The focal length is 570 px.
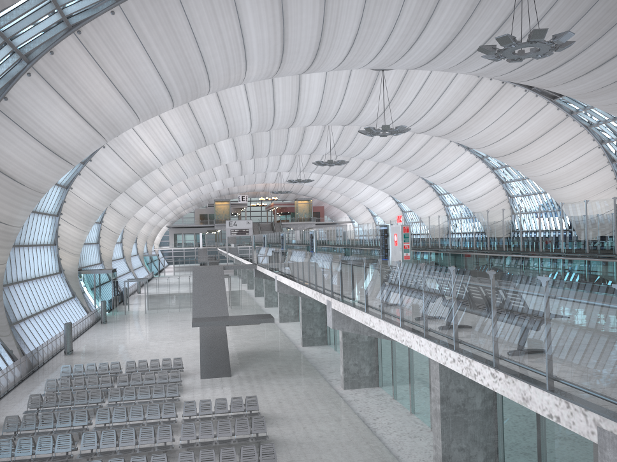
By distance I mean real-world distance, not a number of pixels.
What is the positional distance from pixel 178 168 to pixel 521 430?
5453 cm

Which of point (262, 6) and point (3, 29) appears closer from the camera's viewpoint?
point (3, 29)

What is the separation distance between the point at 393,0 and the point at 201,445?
21727 mm

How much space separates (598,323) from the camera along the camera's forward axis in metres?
4.48

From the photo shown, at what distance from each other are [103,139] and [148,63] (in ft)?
18.8

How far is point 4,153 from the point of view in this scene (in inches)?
1002

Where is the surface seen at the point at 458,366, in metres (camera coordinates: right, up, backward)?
(1.86, -1.68, -6.99)

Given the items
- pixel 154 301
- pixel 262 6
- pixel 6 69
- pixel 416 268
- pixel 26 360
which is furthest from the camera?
pixel 154 301

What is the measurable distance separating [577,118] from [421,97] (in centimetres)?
1357

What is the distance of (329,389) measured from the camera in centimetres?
2381

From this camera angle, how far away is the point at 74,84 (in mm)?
25110

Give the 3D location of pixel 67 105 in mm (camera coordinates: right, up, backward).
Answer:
(-10931, 5704, -25729)

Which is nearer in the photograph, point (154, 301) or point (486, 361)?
point (486, 361)

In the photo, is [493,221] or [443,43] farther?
[443,43]

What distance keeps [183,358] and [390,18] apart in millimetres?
21023

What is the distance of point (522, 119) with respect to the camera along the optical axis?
48.9 meters

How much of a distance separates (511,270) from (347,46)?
64.5 ft

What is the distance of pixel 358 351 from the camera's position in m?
24.2

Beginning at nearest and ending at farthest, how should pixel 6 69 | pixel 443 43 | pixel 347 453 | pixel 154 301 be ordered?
pixel 347 453, pixel 6 69, pixel 443 43, pixel 154 301

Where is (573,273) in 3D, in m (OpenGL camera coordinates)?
(5.67, -0.91, -12.01)

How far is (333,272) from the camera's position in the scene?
1347cm

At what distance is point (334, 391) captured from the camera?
23492 millimetres

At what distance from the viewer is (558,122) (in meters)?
48.5
